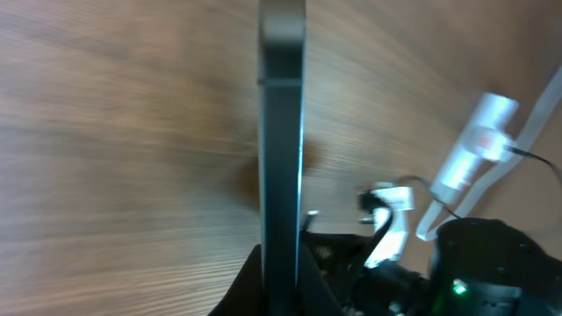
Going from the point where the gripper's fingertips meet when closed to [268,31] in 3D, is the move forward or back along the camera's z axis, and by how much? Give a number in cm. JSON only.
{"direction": "back", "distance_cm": 4.5}

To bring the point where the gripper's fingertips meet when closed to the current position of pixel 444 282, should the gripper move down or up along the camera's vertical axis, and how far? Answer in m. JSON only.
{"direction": "down", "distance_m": 0.042}

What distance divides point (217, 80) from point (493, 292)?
22.1 centimetres

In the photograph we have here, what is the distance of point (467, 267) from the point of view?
16.7cm

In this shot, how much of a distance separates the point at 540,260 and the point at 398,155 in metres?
0.249

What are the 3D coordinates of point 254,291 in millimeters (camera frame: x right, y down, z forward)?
(-6, 31, 65)

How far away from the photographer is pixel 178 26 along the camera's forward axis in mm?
184

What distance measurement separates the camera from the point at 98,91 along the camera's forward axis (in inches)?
6.95

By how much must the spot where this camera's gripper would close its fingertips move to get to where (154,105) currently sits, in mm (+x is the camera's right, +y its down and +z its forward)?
(-88, -71, 103)

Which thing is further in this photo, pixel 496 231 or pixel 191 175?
pixel 191 175

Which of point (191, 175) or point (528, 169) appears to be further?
point (528, 169)

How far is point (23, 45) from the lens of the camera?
14.9cm

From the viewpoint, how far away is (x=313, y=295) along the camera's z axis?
6.2 cm

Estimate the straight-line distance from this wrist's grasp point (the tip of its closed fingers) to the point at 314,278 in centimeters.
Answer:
2.8

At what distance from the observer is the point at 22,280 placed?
203 millimetres

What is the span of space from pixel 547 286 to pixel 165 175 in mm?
252

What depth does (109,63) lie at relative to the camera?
0.567ft

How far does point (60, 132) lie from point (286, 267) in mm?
181

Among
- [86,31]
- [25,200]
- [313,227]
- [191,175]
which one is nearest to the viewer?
[86,31]

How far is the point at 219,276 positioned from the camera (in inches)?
12.45

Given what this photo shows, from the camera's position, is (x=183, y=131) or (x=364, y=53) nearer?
(x=183, y=131)

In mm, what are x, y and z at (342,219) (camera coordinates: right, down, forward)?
(87, 86, 403)

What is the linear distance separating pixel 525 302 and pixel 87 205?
27.9 centimetres

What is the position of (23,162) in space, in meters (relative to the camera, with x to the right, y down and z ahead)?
(-0.157, 0.002, 0.171)

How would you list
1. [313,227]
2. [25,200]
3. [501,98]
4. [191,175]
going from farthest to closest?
[501,98] > [313,227] > [191,175] > [25,200]

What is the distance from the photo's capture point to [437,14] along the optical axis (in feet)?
1.038

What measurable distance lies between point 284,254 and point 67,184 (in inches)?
7.52
